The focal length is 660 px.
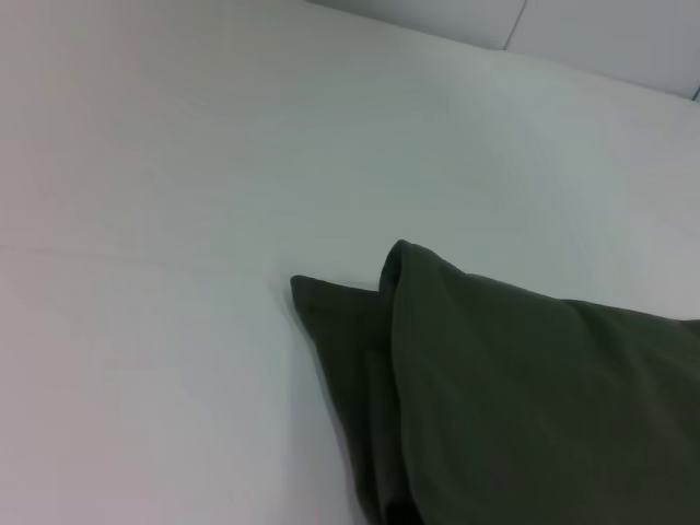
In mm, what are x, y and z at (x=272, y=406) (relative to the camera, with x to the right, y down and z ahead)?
(-30, 60, 285)

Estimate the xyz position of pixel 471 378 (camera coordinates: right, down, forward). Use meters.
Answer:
(0.062, 0.054, 0.321)

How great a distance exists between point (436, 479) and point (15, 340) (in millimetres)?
179

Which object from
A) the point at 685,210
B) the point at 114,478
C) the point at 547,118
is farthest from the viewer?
the point at 547,118

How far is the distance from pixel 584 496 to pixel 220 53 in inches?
18.60

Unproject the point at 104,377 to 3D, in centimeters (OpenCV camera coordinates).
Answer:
(-9.6, 4.5, 27.0)

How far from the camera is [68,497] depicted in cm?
22.5

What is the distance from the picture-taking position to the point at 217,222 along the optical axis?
1.256 ft

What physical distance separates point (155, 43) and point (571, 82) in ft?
1.890

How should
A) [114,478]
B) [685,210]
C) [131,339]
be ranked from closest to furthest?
[114,478]
[131,339]
[685,210]

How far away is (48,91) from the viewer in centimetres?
44.4

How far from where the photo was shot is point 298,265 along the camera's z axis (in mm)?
373

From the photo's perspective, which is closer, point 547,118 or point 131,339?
point 131,339

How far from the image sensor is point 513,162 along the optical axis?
60.1cm

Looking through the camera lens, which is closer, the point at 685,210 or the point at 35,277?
the point at 35,277

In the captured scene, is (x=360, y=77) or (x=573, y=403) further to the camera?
(x=360, y=77)

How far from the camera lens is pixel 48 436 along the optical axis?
24.1 centimetres

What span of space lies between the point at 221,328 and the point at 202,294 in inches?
0.98

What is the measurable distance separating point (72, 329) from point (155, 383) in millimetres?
45

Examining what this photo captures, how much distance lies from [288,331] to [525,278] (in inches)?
7.33

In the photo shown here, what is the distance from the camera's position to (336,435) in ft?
0.927

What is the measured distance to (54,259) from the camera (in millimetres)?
317

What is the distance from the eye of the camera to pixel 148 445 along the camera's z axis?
25.0 cm
